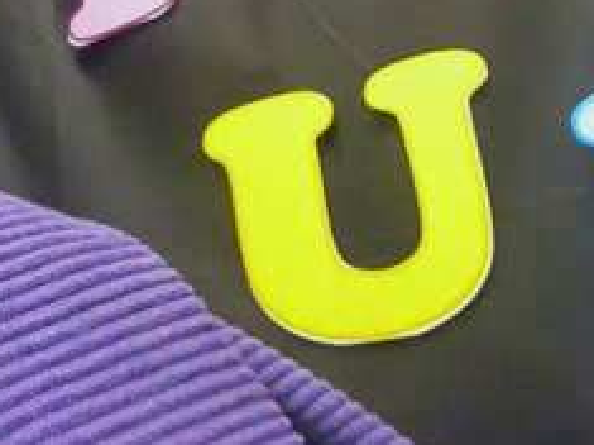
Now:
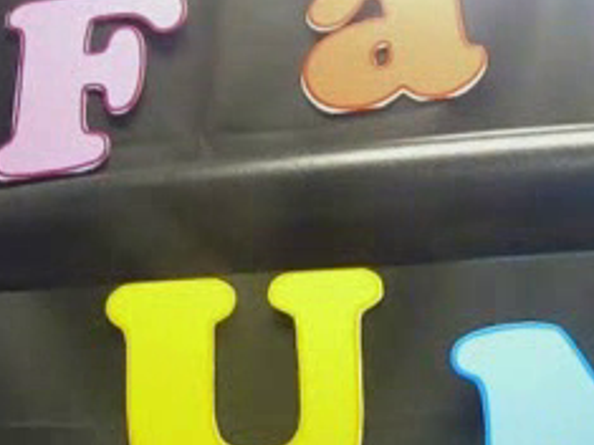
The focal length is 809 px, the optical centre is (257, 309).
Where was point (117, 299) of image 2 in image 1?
[212, 133]
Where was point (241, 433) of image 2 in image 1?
[362, 252]
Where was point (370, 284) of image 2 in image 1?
[471, 64]
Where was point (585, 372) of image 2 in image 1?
out of view
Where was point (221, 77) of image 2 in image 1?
out of view
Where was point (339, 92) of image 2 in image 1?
out of view
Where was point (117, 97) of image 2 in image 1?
out of view
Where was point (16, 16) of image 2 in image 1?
out of view
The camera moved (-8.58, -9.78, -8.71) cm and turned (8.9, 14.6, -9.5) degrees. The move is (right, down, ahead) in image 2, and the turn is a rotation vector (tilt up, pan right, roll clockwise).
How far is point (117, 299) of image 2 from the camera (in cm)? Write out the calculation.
Same point in image 1: (212, 133)
Lens distortion: too large to triangulate
Depth ≈ 104.3 cm
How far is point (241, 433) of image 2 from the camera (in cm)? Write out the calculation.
Same point in image 1: (362, 252)
Lens distortion: too large to triangulate
Depth ≈ 95.6 cm
